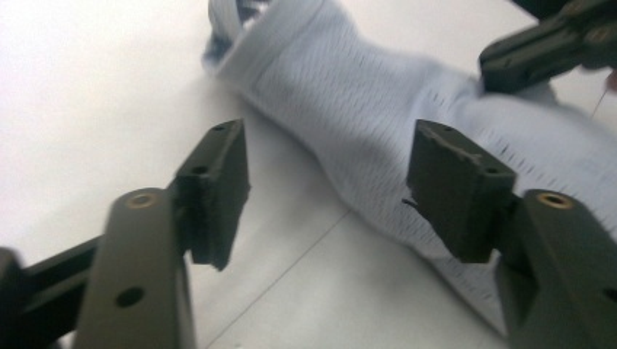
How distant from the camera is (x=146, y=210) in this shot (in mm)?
71

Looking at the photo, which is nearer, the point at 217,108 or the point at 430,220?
the point at 430,220

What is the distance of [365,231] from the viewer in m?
0.177

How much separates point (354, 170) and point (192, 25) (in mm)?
157

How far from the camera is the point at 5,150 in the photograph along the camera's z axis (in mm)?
146

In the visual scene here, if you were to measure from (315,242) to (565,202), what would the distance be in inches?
4.41

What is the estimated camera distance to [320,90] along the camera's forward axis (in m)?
0.154

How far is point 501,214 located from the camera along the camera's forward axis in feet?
0.258

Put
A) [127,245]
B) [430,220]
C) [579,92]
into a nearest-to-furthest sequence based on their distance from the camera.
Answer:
[127,245], [430,220], [579,92]

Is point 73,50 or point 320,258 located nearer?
point 320,258

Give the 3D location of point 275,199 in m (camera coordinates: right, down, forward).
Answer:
(-0.018, 0.014, 0.171)

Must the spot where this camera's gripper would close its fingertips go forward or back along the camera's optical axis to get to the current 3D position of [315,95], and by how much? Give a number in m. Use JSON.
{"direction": "forward", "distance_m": 0.047}

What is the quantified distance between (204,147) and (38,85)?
0.142m

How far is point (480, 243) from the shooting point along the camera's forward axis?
8.3cm

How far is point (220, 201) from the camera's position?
0.080 metres

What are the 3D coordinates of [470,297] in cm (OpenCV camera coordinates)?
(8.4, 6.4, 16.2)

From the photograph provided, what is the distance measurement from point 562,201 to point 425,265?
0.367ft

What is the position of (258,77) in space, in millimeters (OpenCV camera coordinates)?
(-25, -49, 159)

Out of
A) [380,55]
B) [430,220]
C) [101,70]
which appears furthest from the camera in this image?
[101,70]

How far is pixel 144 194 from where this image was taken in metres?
0.077

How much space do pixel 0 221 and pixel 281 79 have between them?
13.6 centimetres

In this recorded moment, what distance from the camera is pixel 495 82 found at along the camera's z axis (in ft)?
0.564

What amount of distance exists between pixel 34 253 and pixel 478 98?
21.9 cm

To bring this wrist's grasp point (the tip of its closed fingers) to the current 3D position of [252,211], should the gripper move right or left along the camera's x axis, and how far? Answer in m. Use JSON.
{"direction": "left", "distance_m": 0.034}

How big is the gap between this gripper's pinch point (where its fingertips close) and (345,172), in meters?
0.061

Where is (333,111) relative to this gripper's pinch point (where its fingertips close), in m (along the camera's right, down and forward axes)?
(0.008, -0.026, 0.048)

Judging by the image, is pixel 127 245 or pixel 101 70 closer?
pixel 127 245
